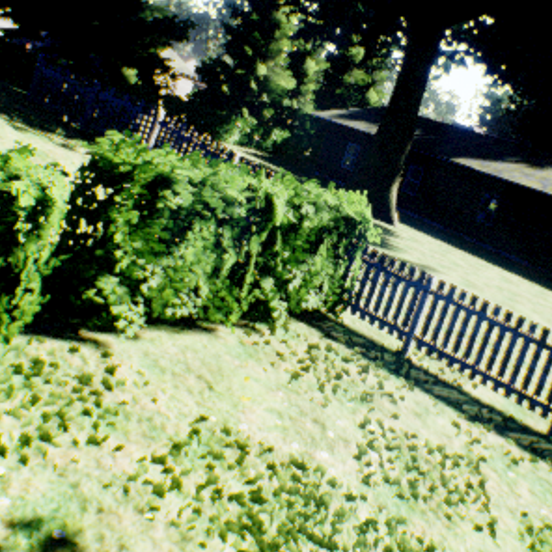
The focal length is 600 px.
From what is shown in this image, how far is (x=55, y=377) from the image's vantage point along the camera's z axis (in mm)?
6118

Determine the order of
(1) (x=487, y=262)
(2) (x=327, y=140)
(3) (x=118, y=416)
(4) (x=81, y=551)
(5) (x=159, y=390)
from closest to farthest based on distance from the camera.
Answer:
(4) (x=81, y=551) < (3) (x=118, y=416) < (5) (x=159, y=390) < (1) (x=487, y=262) < (2) (x=327, y=140)

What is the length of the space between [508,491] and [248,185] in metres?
4.80

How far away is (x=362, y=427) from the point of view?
706 centimetres

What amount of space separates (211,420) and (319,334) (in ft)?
11.7

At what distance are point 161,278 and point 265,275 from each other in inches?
74.3

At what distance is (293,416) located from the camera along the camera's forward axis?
6871 mm

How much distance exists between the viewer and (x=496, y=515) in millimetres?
6146

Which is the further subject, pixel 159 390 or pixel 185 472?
pixel 159 390

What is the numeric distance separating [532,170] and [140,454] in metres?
27.4

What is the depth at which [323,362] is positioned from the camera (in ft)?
28.0

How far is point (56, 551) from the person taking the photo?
4.34 metres

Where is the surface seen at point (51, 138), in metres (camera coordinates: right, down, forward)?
(-4.35, -2.79, 12.27)

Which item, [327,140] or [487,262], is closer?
[487,262]

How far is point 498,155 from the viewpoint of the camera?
30.2 meters

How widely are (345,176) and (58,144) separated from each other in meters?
25.5

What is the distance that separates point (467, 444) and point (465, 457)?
0.30m

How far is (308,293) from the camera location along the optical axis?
9312 millimetres

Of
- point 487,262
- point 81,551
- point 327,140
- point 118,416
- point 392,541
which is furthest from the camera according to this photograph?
point 327,140

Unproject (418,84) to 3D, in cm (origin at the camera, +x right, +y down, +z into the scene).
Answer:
(638, -851, 2498)

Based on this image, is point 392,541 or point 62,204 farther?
point 62,204

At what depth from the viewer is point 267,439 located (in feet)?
20.6

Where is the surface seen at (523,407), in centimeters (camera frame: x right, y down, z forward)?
(389, 202, 924)
